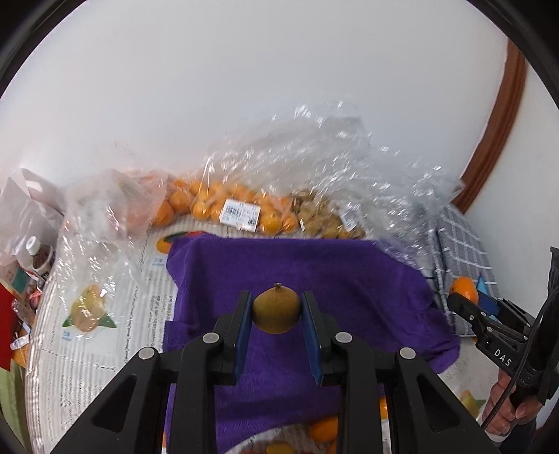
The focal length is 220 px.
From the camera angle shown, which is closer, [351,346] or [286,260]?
[351,346]

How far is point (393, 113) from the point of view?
320mm

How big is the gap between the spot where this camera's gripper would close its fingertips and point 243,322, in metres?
0.041

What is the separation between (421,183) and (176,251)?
0.336m

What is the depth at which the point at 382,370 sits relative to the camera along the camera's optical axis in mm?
63

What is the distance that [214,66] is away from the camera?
0.231 metres

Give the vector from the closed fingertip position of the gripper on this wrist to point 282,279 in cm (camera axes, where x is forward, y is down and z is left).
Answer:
(14.3, 1.3, -0.9)

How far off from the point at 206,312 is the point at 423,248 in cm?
33.9

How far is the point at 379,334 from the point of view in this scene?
232 mm

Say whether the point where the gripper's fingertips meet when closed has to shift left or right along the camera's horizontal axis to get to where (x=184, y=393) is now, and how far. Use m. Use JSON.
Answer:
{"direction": "left", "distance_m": 0.028}

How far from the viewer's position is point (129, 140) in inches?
11.18

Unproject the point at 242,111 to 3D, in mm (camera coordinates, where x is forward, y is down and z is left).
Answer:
(294, -208, 53)

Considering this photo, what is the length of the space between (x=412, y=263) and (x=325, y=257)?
0.146 meters

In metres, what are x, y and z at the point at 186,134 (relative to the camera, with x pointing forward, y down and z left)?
(0.305, -0.179, 0.150)

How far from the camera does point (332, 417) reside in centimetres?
14.1

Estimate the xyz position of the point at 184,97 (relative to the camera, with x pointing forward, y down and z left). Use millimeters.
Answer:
(258, -226, 143)

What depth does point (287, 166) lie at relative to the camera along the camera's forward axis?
33.9 cm

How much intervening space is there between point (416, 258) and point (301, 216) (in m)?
0.205

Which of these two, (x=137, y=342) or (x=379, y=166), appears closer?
(x=137, y=342)

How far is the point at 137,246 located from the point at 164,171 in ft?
0.513

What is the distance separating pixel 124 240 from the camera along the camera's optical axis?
226mm

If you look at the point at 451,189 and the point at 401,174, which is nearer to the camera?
the point at 401,174

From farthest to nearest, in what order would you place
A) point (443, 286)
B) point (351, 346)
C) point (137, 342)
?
point (443, 286)
point (137, 342)
point (351, 346)

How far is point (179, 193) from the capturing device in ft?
1.053

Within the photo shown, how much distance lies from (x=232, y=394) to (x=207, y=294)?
0.374 ft

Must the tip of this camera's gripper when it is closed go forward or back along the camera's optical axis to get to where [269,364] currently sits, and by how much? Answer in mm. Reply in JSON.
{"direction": "forward", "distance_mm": 63}

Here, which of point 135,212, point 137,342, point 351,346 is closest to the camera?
point 351,346
